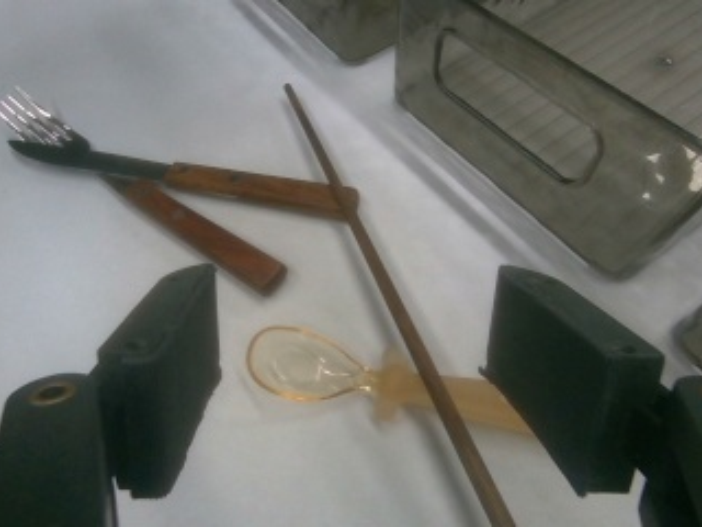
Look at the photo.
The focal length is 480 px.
What depth does the camera see the spot at <88, 244> at, in inches? 8.9 inches
Which is farther out, the spot at <630, 60> or the spot at <540, 242>? the spot at <630, 60>
Along the viewing direction, how far away is the spot at <14, 334>, in inches? 8.0 inches
Which is at a greater distance from the camera, the spot at <578, 178> or the spot at <589, 457>? the spot at <578, 178>
